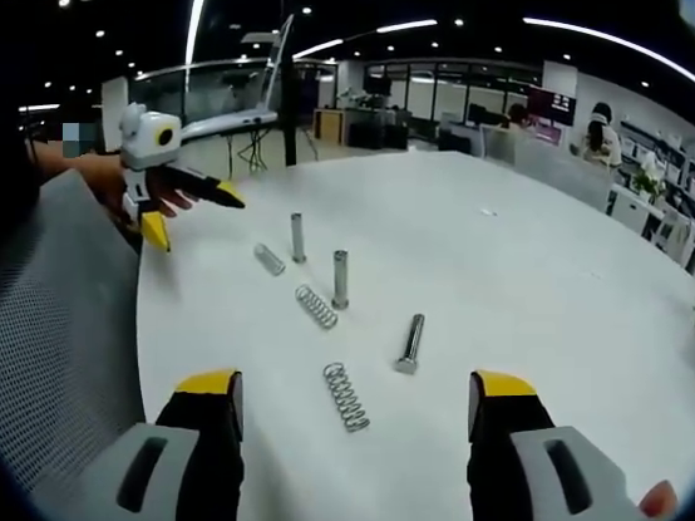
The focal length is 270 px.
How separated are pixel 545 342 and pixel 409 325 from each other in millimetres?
148

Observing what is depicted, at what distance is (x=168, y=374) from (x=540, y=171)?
132.6cm

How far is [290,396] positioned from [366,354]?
2.76 inches

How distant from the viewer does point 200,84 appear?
3694mm

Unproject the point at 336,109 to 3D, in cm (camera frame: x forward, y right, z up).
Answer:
(458.5, -20.2, 292.1)

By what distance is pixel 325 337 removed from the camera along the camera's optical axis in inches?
8.68

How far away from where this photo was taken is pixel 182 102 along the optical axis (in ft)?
12.22

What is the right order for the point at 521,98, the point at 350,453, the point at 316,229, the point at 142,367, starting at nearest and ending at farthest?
the point at 350,453 < the point at 142,367 < the point at 316,229 < the point at 521,98

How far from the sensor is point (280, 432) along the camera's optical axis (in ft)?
0.48

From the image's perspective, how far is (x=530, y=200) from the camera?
60.7 centimetres

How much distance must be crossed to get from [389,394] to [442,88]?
5783mm

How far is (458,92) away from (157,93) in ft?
19.45

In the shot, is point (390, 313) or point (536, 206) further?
point (536, 206)

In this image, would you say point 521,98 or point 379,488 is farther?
point 521,98

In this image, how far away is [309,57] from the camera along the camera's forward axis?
4584 millimetres

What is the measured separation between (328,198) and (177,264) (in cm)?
29.7

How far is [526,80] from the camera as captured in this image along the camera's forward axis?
3.23 m

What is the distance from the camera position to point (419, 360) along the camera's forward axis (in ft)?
0.66

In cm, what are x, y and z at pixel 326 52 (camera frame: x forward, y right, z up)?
(457.4, -44.9, 462.2)

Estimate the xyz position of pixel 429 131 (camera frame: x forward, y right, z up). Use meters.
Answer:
(4.492, 1.568, 2.466)

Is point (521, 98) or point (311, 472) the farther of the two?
point (521, 98)

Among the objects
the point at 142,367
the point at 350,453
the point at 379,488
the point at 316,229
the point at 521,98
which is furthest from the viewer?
the point at 521,98

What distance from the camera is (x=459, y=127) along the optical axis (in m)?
3.47
